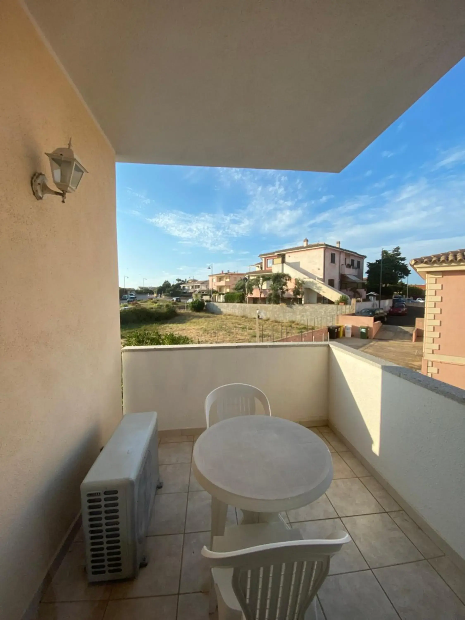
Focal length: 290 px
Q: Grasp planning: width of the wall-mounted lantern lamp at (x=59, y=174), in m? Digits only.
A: 0.20
